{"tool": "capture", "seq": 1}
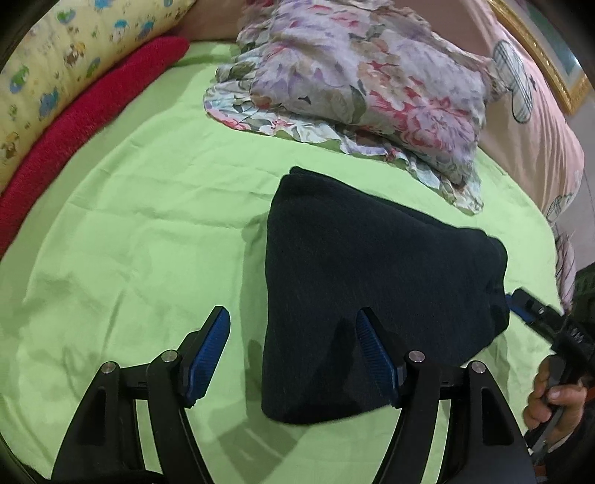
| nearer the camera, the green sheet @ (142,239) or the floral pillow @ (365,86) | the green sheet |
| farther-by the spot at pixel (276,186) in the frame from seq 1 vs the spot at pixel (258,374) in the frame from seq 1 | 3 inches |
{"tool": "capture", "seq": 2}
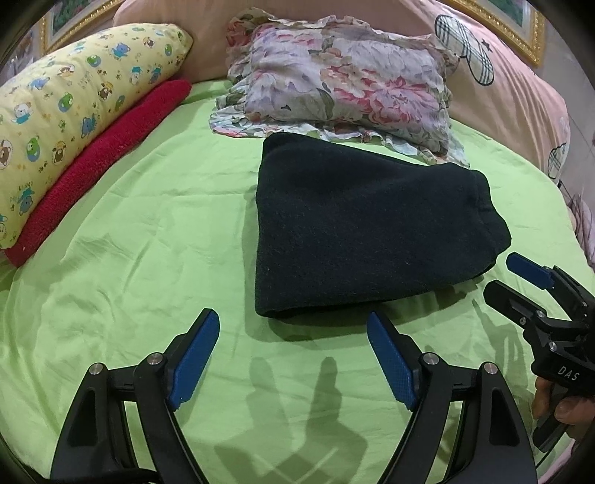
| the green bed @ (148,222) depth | 8 inches |
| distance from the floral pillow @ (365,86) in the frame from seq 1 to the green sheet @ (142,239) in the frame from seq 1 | 11 inches |
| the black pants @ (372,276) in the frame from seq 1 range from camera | 6 inches |
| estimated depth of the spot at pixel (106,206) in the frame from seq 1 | 6 inches |
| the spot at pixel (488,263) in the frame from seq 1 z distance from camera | 6 inches |
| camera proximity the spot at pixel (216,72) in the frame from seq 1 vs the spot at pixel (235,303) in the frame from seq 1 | the spot at pixel (235,303) in the frame from seq 1 |
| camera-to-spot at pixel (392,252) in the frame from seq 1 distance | 6 inches |
